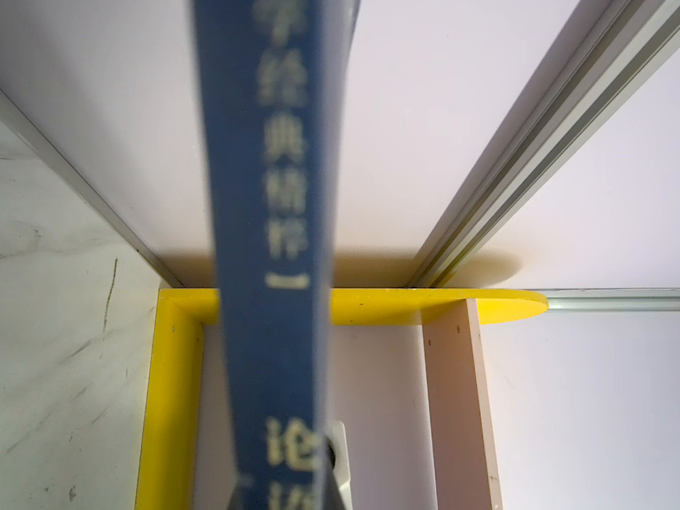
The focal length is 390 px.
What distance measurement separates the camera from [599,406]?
71.9 centimetres

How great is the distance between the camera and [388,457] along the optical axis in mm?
651

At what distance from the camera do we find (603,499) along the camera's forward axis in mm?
677

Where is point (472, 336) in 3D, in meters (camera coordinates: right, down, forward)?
(0.159, 0.093, 0.509)

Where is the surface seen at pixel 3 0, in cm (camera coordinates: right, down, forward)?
(-19.3, -13.7, 20.0)

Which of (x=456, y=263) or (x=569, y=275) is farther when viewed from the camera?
(x=569, y=275)

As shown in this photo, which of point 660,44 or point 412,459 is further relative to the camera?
point 412,459

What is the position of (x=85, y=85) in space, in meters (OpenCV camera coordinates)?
(-0.183, -0.114, 0.258)

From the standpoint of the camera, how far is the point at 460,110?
1.020ft

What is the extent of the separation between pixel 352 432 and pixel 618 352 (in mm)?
482

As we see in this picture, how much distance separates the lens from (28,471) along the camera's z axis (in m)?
0.247

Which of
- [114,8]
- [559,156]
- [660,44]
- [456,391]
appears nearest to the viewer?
[114,8]

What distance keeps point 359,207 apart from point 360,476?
0.430m

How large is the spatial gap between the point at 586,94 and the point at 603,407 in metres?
0.631

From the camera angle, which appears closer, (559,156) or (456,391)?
(559,156)

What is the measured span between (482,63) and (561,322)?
61.1cm

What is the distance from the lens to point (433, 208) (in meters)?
0.450

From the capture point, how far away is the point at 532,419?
70.1 cm

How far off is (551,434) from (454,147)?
558 millimetres

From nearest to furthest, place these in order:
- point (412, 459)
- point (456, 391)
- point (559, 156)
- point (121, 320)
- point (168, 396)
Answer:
1. point (559, 156)
2. point (121, 320)
3. point (168, 396)
4. point (456, 391)
5. point (412, 459)

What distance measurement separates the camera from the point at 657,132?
341 mm

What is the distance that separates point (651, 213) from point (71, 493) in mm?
624

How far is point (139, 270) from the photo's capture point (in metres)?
0.429
